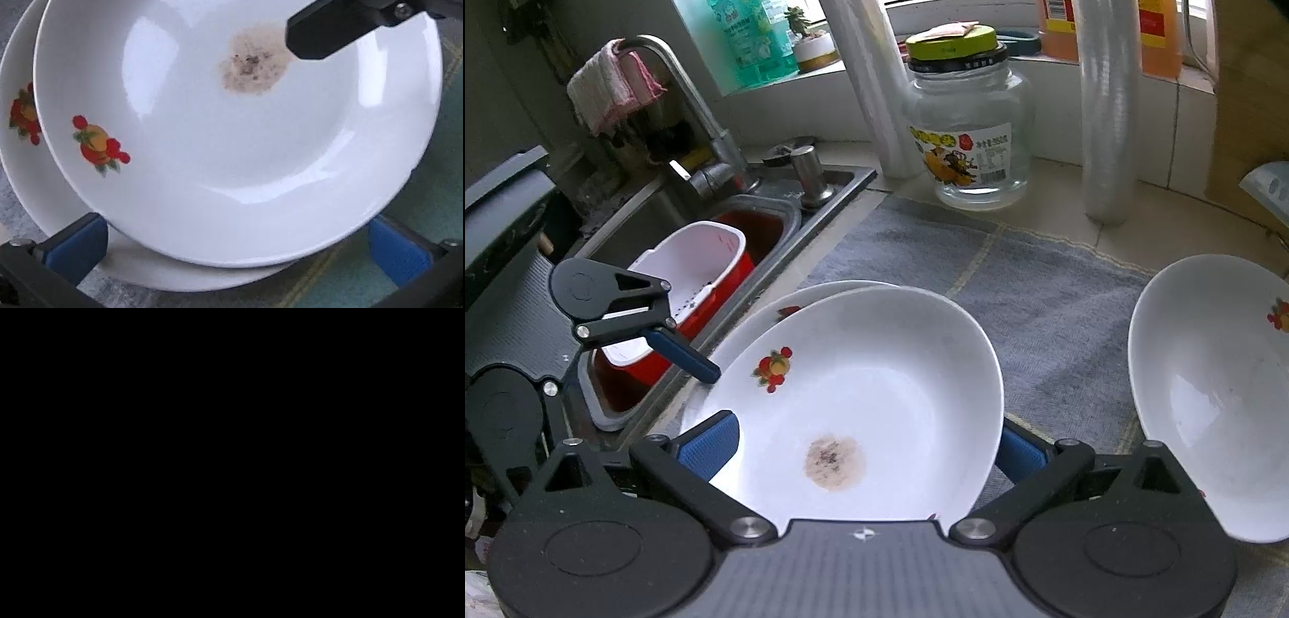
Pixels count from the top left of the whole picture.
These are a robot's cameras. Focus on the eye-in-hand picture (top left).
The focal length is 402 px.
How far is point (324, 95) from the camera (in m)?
0.169
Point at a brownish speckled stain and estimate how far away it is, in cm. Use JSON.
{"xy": [252, 67], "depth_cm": 17.5}
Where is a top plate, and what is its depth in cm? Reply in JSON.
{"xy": [244, 105], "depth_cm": 17.1}
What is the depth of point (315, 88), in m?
0.170
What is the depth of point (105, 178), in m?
0.148
